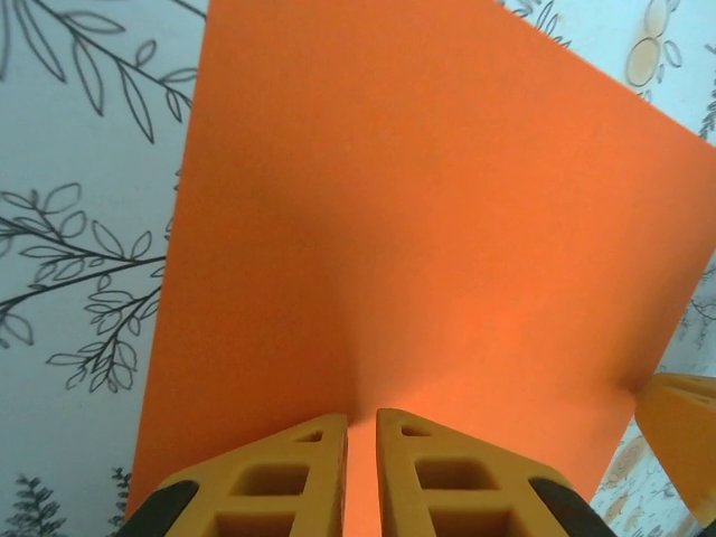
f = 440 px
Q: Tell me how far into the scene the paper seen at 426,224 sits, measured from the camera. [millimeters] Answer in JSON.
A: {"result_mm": 88}
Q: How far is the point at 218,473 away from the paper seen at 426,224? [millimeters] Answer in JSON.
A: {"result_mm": 58}
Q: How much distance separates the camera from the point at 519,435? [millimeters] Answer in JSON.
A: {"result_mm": 141}
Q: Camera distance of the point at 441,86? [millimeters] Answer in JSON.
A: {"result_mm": 78}
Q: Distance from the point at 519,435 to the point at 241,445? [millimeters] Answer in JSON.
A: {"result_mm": 97}
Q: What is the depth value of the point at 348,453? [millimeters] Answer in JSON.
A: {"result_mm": 101}
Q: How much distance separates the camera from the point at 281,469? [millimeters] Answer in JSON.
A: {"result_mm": 72}
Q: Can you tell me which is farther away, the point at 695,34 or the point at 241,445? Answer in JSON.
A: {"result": "point at 695,34"}
